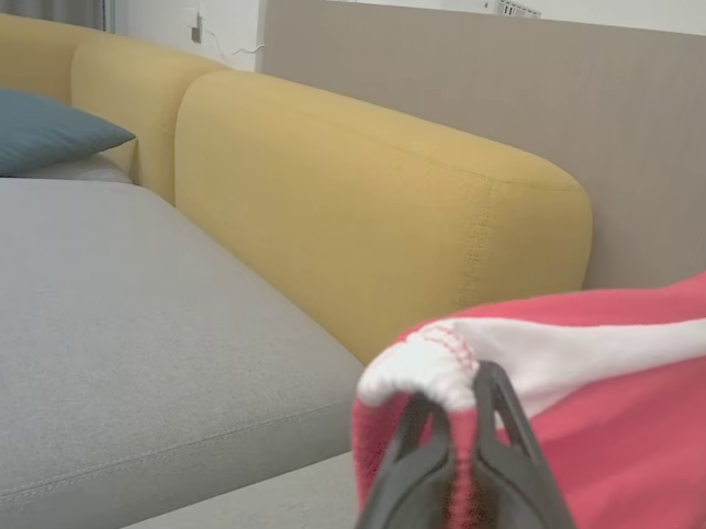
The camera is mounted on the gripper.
Question: Say the depth of point (98, 34). [feet] A rough figure will do. Spell it out.
Answer: eight feet

Question: Say which is more distant from the camera: point (52, 40) or point (273, 169).
Answer: point (52, 40)

Question: Please tell me the depth of point (236, 45) as seen from the camera. [feet] A rough figure will do. Spell it out.
Answer: seven feet

Question: How far back from the lens is point (116, 82)? [feet] A rough figure will do. Spell it out.
Answer: six feet

Question: Give me the depth of point (74, 225). [feet] A rough figure will do. Spell it out.
Answer: four feet

